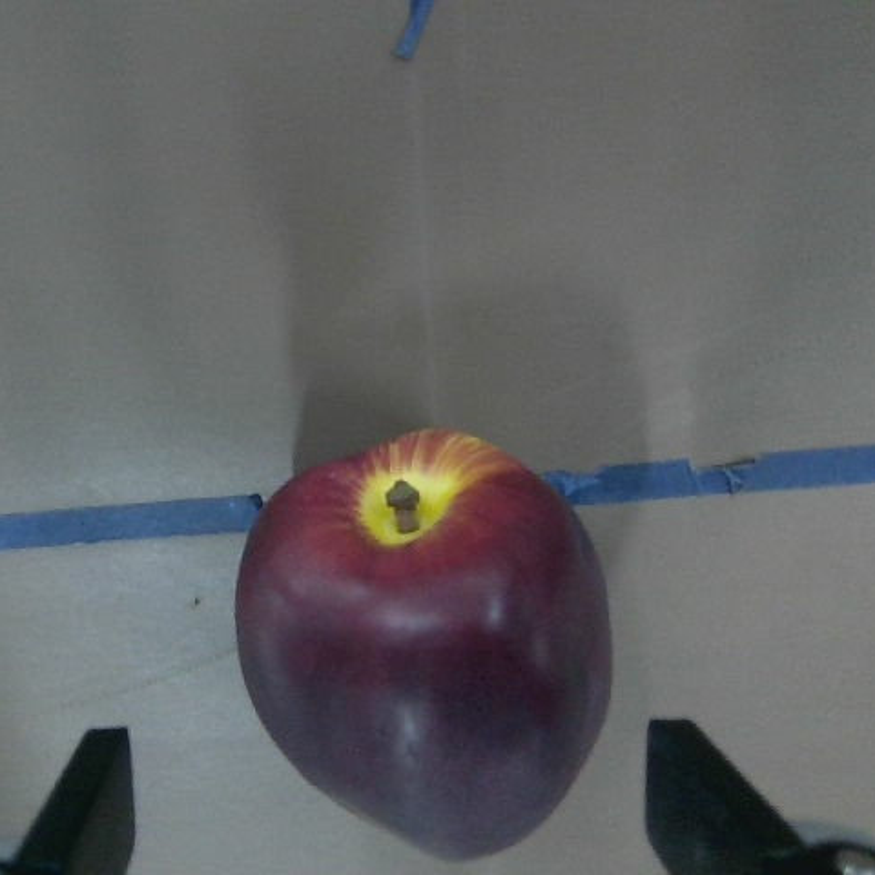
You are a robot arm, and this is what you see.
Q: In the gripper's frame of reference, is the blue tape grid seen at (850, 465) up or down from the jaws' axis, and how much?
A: For the arm to point straight at the blue tape grid seen at (850, 465), its up/down shift in the gripper's own frame is 4.7 centimetres up.
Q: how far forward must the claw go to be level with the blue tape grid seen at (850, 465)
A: Ignoring sideways offset, the blue tape grid seen at (850, 465) is ahead of the fingertips along the gripper's pointing direction by 4.2 centimetres.
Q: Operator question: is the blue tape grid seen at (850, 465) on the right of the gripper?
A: Yes
